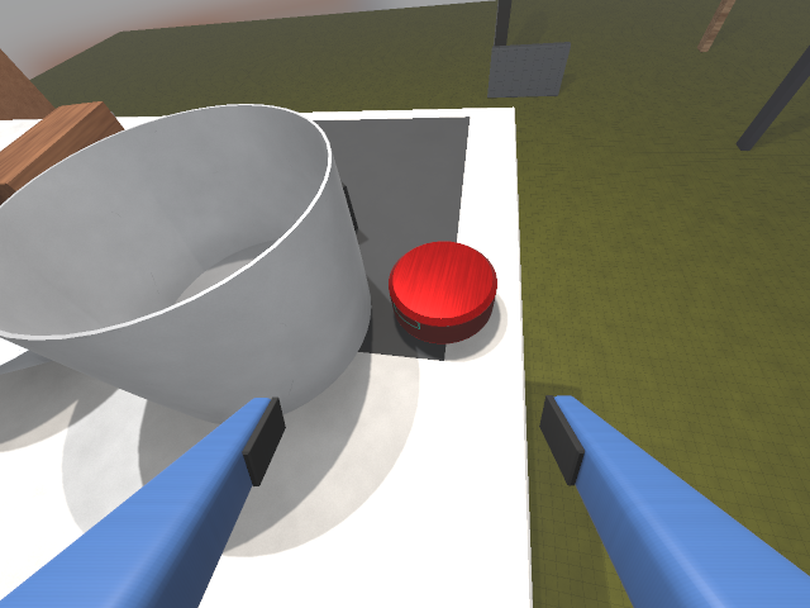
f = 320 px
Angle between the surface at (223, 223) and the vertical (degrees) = 2°
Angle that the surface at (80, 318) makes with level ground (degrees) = 89°
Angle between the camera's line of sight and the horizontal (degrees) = 54°
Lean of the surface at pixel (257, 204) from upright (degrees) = 2°
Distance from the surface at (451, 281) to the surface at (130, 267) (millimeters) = 256 mm
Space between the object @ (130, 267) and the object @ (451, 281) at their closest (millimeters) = 18 mm
